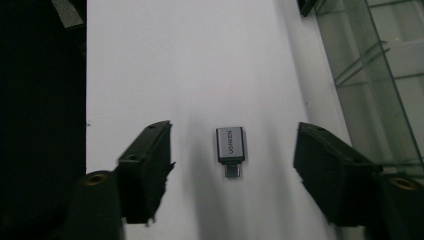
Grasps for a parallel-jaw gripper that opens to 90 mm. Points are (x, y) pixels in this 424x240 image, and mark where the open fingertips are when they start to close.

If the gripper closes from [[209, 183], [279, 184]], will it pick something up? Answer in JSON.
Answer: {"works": false, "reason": "slips"}

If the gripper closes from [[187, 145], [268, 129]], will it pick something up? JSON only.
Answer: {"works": true}

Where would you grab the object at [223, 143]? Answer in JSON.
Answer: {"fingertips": [[197, 153], [264, 151]]}

